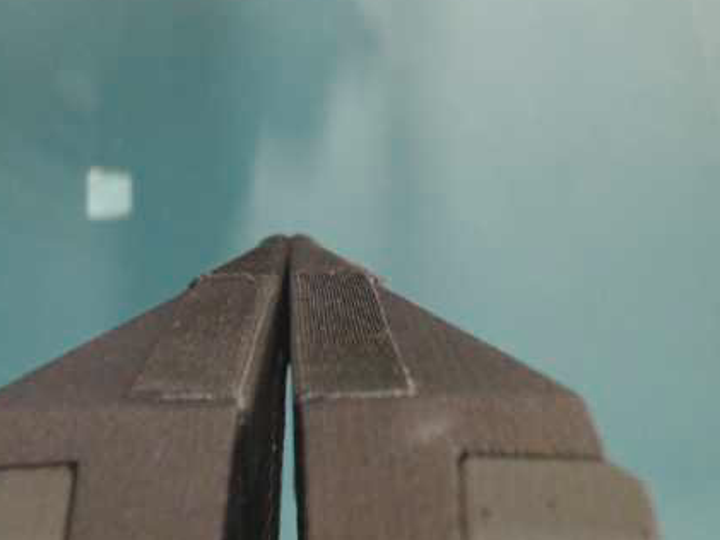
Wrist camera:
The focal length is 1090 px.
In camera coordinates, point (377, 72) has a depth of 32.2 cm.
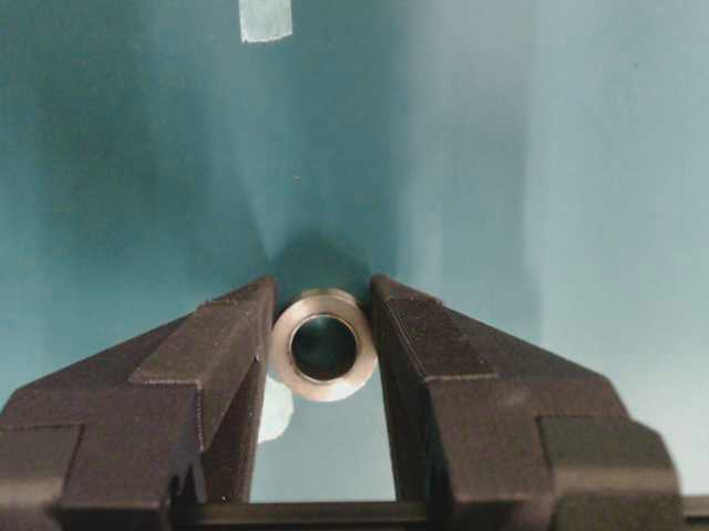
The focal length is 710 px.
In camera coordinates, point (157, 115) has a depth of 14.8 cm.
